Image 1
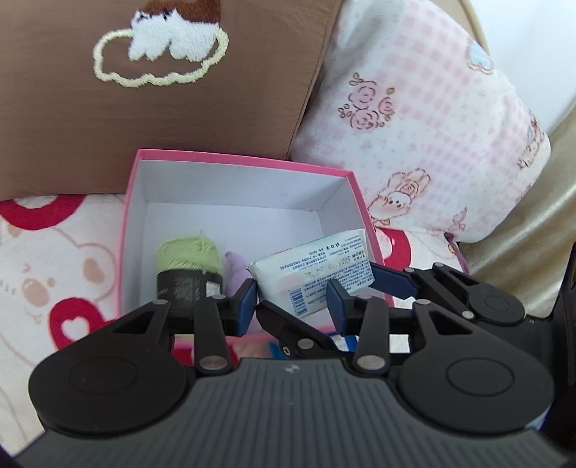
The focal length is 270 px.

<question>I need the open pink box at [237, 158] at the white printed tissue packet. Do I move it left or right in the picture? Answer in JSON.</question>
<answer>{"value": "right"}</answer>
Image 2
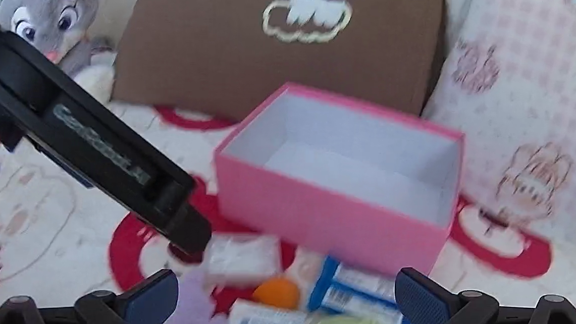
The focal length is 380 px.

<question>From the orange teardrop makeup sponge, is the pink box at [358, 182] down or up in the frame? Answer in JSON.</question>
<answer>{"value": "up"}</answer>
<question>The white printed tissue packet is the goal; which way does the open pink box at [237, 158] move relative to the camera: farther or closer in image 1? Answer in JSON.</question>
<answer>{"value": "closer"}</answer>
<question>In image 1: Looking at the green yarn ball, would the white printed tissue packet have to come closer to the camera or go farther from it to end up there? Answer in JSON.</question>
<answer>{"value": "farther"}</answer>
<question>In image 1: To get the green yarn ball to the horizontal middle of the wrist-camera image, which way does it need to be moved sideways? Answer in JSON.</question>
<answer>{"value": "right"}</answer>
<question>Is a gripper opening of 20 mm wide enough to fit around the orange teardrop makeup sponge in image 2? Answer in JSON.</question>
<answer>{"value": false}</answer>
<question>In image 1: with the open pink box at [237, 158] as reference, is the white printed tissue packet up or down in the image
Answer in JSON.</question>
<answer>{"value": "down"}</answer>
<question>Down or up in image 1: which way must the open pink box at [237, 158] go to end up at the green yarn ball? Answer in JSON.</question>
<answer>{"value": "down"}</answer>
